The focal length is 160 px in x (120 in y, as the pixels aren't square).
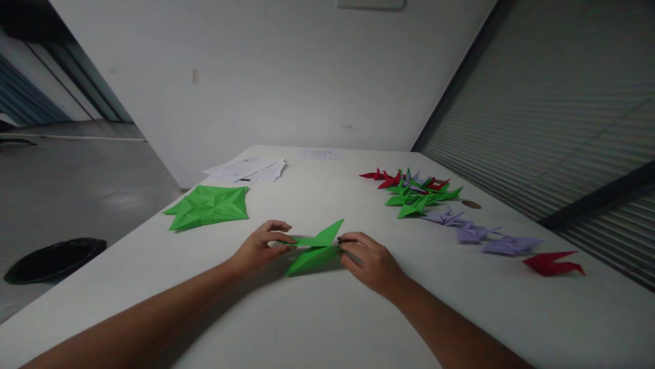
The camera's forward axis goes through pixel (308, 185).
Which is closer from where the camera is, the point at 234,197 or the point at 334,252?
the point at 334,252

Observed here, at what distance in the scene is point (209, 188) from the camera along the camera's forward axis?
23.59 inches

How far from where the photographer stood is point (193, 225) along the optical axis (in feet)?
1.436

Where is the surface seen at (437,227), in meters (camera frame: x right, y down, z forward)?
(0.376, 0.163, 0.472)

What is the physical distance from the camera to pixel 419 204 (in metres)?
0.500

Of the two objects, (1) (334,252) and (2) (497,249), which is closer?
(1) (334,252)

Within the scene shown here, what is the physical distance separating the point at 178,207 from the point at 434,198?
2.697 ft

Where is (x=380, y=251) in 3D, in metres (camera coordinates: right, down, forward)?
(0.125, 0.152, 0.280)

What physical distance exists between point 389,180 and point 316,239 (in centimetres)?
47.3

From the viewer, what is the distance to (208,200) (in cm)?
52.8

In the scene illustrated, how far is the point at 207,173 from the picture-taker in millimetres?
719

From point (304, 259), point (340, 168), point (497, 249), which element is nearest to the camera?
point (304, 259)

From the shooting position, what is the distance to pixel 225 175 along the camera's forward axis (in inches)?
27.85

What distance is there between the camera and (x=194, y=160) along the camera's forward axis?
3.943 ft

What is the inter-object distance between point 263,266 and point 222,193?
0.380m

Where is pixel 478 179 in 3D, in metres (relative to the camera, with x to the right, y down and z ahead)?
(0.776, -0.031, 0.741)

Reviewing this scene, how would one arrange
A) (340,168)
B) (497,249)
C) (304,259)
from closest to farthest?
(304,259)
(497,249)
(340,168)

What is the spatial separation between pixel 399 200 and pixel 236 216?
1.751 feet

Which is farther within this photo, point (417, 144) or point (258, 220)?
point (417, 144)

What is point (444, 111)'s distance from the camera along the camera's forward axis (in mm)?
939

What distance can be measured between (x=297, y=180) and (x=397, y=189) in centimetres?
38.9

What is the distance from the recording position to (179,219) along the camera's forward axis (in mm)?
448

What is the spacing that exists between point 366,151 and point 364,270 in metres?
0.954
